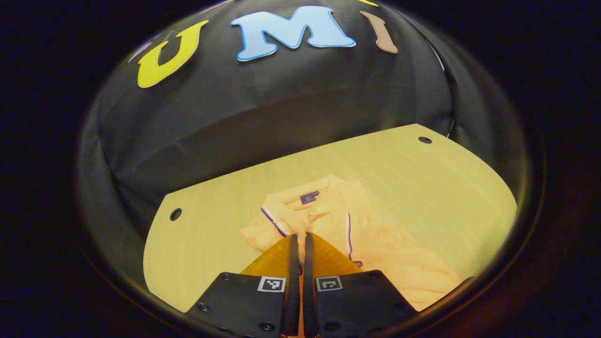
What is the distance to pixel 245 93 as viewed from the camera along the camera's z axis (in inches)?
14.88

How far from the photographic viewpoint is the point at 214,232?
269mm

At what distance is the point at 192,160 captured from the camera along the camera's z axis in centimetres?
45.0

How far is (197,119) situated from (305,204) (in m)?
0.45

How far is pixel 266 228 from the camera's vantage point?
0.22 meters

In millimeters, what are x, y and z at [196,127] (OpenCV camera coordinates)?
(-343, -170, 392)

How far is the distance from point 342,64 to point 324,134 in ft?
1.00

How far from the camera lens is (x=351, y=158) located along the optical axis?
415mm

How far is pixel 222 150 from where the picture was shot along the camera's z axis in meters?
0.46

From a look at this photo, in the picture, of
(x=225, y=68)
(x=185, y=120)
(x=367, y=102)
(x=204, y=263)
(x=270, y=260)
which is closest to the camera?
(x=270, y=260)

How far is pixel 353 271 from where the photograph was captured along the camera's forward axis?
2.77 inches

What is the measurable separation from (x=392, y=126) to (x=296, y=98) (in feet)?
1.44

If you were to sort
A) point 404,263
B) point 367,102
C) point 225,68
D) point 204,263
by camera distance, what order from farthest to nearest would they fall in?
point 367,102 → point 225,68 → point 204,263 → point 404,263

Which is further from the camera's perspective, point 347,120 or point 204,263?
point 347,120

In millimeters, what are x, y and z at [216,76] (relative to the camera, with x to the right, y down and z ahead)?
(-262, -338, 320)

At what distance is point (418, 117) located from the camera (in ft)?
1.75

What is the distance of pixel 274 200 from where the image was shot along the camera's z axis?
301mm

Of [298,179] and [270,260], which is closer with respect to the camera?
[270,260]

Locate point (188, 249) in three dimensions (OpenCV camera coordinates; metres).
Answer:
(-0.252, 0.197, 0.226)

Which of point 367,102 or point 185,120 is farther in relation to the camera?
point 367,102

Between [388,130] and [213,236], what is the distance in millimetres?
721

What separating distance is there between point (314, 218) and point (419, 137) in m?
0.54

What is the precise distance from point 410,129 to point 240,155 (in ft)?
2.30
